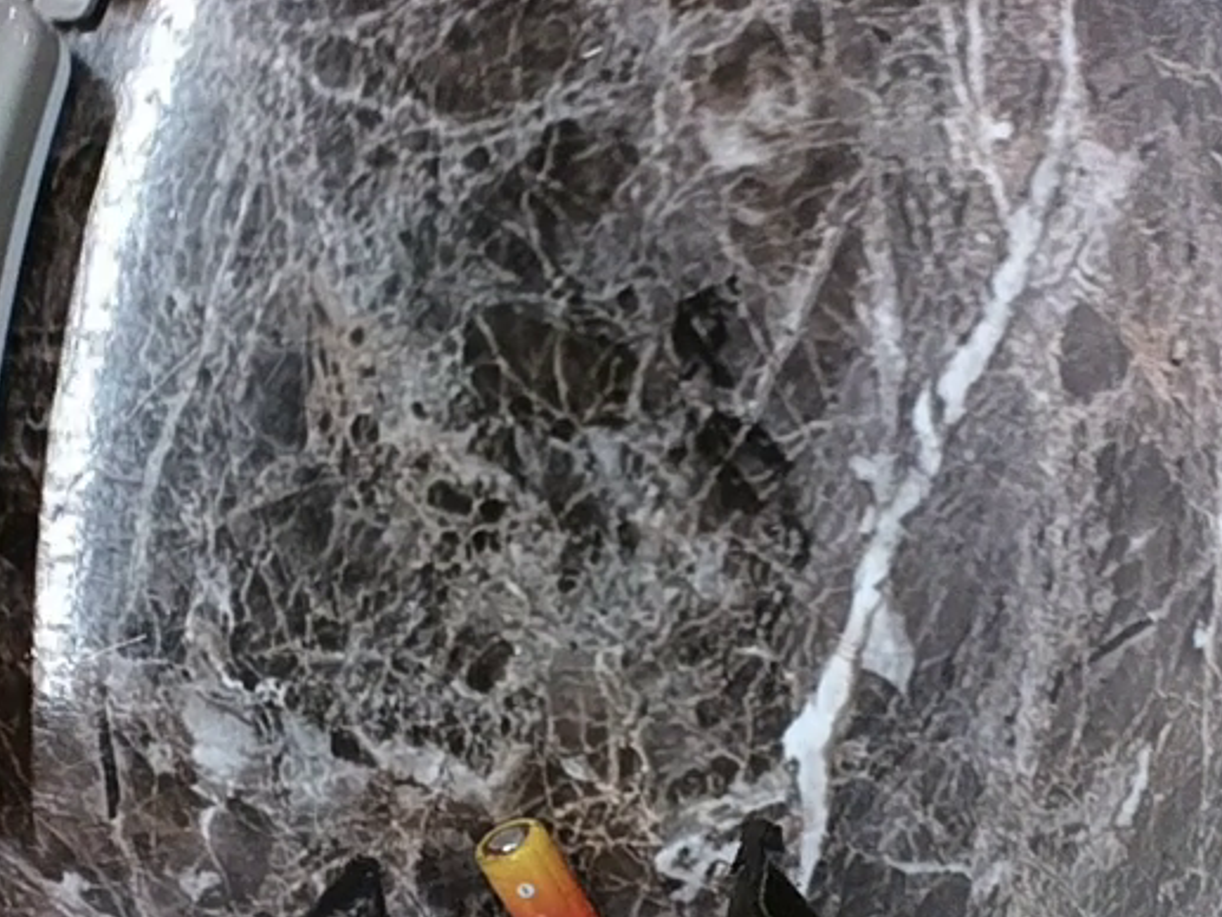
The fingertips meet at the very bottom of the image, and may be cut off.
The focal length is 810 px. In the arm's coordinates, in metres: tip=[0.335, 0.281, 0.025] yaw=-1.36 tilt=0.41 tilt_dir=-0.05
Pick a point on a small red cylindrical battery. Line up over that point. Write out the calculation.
Small red cylindrical battery: pixel (521, 861)
Going straight down, the gripper lands at: (554, 878)
Gap right in the image ≈ -0.003 m
Gap up in the image ≈ 0.003 m
Image right, in the arm's axes = (cos(yaw), sin(yaw)) = (cos(-1.36), sin(-1.36)) = (0.209, -0.978)
Image up, in the arm's axes = (-sin(yaw), cos(yaw)) = (0.978, 0.209)
Move = gap right × image right + gap up × image up = -0.003 × (0.209, -0.978) + 0.003 × (0.978, 0.209) = (0.002, 0.004) m
Target = tip + move = (0.335, 0.281) + (0.002, 0.004) = (0.337, 0.285) m
Distance to move = √(0.002² + 0.004²) = 0.004 m
Lined up to begin with (within 0.02 m)? 0.004 < 0.02, so yes
